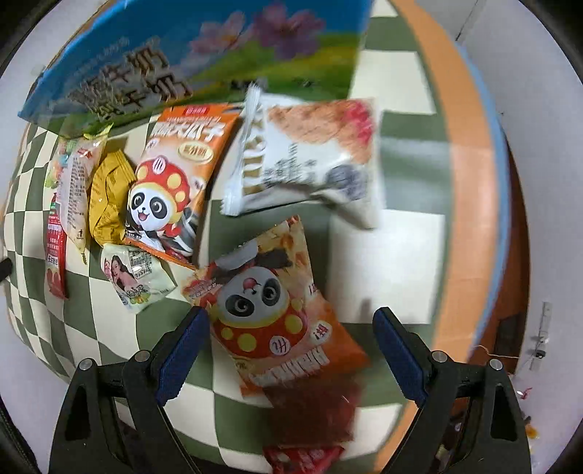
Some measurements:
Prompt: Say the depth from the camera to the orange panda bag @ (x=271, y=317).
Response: 124 mm

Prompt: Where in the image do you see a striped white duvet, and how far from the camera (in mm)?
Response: no striped white duvet in this image

